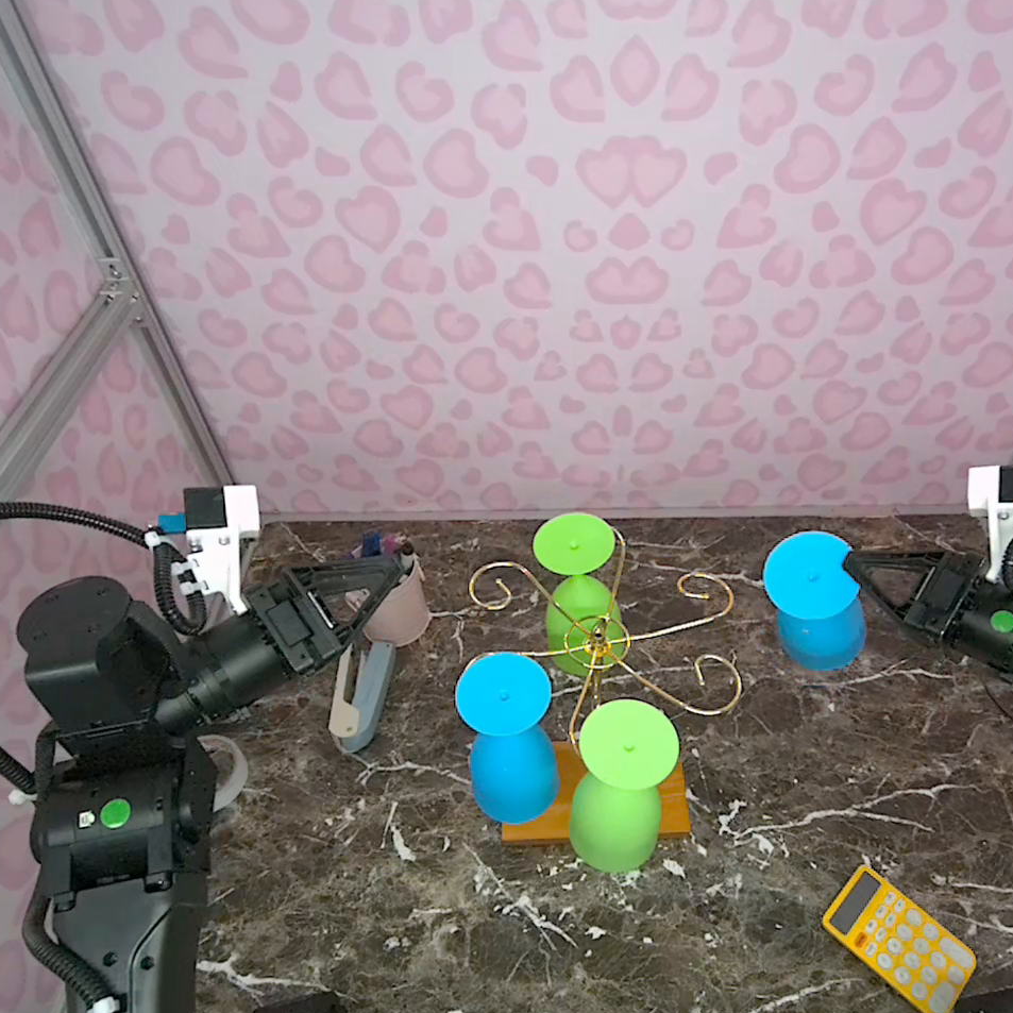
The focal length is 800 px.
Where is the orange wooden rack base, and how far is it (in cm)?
(674, 802), 91.8 cm
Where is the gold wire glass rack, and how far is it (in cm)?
(604, 640), 68.7 cm
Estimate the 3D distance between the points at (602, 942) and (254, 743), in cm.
48.7
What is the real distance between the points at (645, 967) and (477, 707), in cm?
39.1
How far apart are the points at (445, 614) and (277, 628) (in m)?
0.612
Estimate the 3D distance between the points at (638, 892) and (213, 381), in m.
0.850
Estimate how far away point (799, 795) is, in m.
0.940
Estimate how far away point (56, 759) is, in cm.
45.4
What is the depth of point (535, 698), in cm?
63.0
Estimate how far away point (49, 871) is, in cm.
41.6
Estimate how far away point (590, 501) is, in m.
1.247
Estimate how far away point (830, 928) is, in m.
0.830
